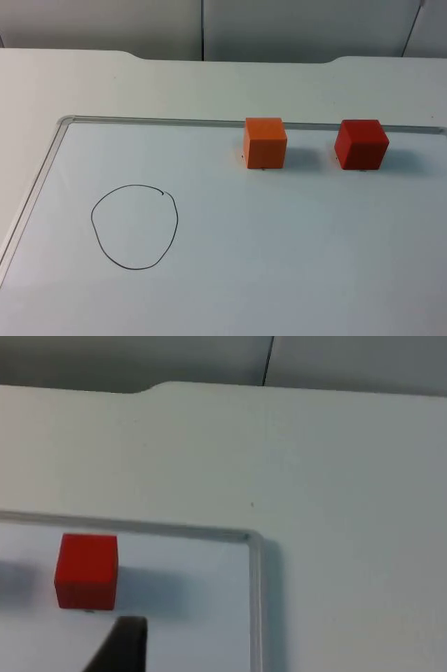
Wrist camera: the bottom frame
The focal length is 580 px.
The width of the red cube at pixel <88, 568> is 5.3 centimetres.
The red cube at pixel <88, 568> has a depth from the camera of 49.7 centimetres.
